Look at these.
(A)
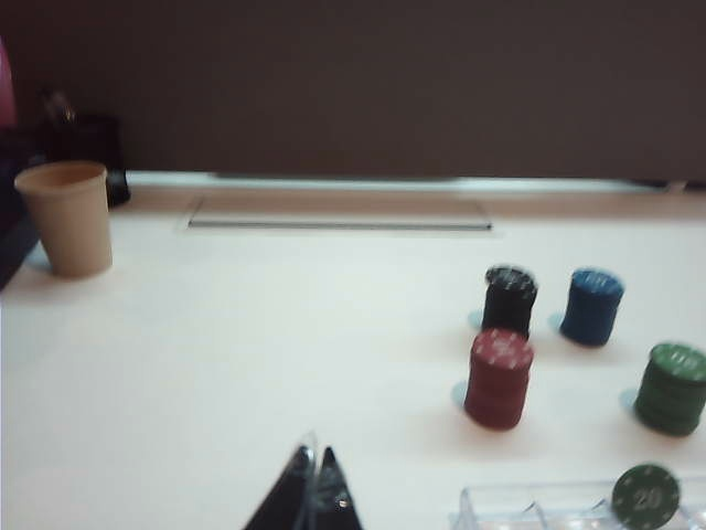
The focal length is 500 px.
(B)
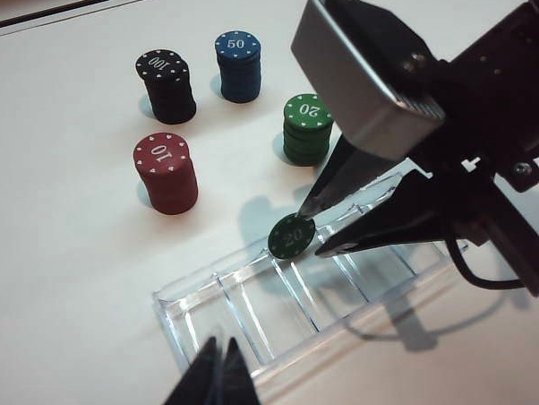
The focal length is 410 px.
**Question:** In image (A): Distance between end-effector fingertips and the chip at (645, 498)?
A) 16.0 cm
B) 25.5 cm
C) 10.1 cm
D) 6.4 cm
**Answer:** B

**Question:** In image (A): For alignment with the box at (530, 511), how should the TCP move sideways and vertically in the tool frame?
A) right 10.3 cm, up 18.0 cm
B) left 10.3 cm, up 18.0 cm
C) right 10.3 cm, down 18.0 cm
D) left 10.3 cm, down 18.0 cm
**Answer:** C

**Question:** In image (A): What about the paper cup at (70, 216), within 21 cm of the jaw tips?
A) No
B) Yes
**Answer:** A

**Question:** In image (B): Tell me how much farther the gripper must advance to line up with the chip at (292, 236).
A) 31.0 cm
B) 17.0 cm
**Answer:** B

